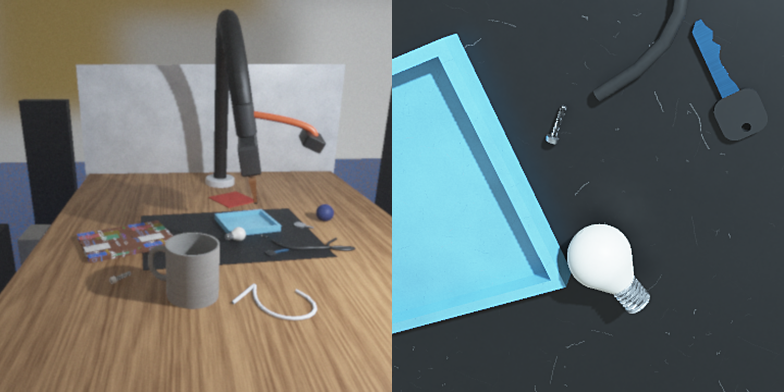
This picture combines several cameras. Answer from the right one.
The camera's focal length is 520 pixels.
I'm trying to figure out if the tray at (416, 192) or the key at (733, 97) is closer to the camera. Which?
the key

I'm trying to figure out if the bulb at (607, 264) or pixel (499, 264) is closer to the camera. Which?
the bulb at (607, 264)

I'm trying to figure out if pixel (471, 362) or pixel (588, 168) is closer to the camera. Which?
pixel (588, 168)

